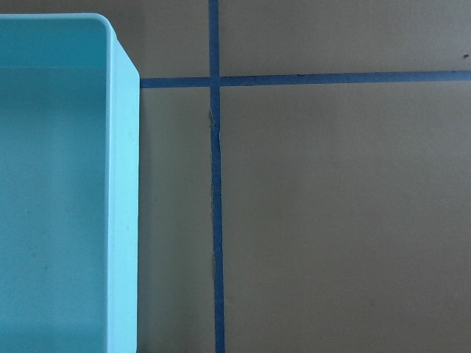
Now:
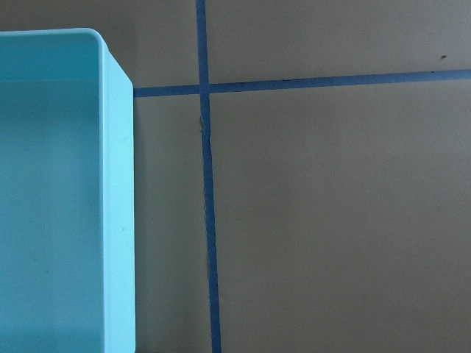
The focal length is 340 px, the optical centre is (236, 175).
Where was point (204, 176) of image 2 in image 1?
[212, 174]
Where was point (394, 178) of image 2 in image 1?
[409, 181]
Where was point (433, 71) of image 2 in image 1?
[454, 71]
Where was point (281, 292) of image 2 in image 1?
[288, 295]
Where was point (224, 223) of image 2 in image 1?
[231, 222]
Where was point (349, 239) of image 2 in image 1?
[360, 242]
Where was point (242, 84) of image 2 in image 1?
[254, 78]
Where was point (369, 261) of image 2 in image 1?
[380, 266]
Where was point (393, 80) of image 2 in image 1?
[412, 79]
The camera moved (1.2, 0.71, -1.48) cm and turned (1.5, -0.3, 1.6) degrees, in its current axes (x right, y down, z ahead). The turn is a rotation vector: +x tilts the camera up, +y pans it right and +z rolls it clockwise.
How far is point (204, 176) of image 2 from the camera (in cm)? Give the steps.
In image 1: (212, 174)
Lens distortion: small
With the camera's turn undone = (212, 174) rotated by (-1.5, 0.3, -1.6) degrees = (214, 184)
Disparity in x = 214 - 204 = 10 px
Pixels from centre = 214 - 236 = -22 px
Depth = (focal length × move right - pixels from centre × move ahead) / disparity = (340 × 1.2 - (-22) × (-1.48)) / 10 = (408 - 32.56) / 10 = 375.44 / 10 = 37.5 cm
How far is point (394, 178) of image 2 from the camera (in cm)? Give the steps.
In image 1: (409, 181)
Lens distortion: small
With the camera's turn undone = (409, 181) rotated by (-1.5, 0.3, -1.6) degrees = (412, 185)
Disparity in x = 412 - 394 = 18 px
Pixels from centre = 412 - 236 = 176 px
Depth = (focal length × move right - pixels from centre × move ahead) / disparity = (340 × 1.2 - 176 × (-1.48)) / 18 = (408 - (-260.48)) / 18 = 668.48 / 18 = 37.1 cm
